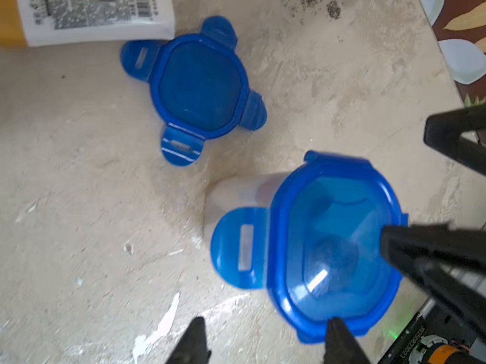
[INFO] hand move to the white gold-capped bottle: left by 13 centimetres, then up by 7 centimetres, then forward by 18 centimetres
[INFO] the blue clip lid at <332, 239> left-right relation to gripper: right
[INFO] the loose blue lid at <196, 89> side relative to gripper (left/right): left
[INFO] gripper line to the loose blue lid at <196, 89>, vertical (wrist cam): up by 1 centimetre
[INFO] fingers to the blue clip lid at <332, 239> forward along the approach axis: 6 centimetres
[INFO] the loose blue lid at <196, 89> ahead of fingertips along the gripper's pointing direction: 21 centimetres
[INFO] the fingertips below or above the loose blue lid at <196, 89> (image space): below
